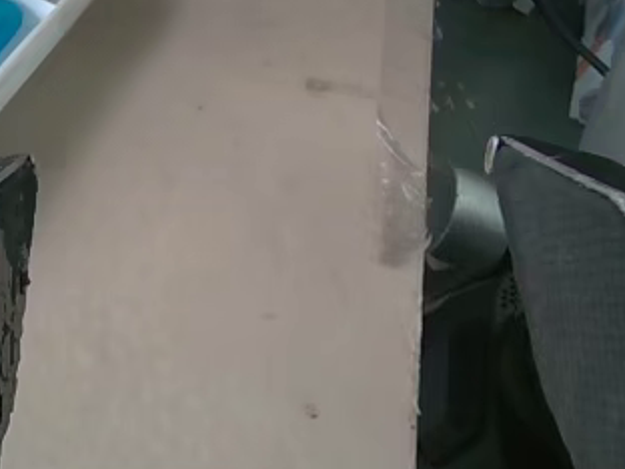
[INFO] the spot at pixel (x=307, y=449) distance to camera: 23 cm
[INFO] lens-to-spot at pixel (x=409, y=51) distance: 34 cm
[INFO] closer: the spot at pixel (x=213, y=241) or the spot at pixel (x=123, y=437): the spot at pixel (x=123, y=437)
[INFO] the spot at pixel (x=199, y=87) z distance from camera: 29 cm
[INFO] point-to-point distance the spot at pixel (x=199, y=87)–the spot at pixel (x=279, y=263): 8 cm
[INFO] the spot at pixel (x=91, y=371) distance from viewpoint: 22 cm
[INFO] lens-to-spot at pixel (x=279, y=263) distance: 26 cm
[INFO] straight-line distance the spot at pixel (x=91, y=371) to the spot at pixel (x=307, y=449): 6 cm
